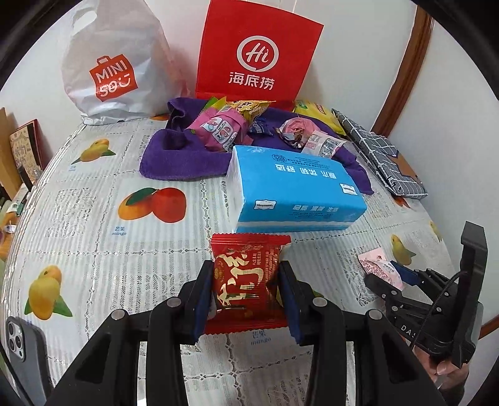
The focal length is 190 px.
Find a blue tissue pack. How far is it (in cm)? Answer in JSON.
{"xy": [293, 187], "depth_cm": 17.7}
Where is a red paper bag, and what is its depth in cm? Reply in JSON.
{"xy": [256, 59], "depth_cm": 28.6}
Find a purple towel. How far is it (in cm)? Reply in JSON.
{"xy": [175, 159], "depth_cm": 20.8}
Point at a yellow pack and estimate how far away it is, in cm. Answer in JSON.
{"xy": [315, 112], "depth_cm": 42.3}
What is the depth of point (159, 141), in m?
0.21
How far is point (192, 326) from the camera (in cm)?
6.6
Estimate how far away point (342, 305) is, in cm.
16.9
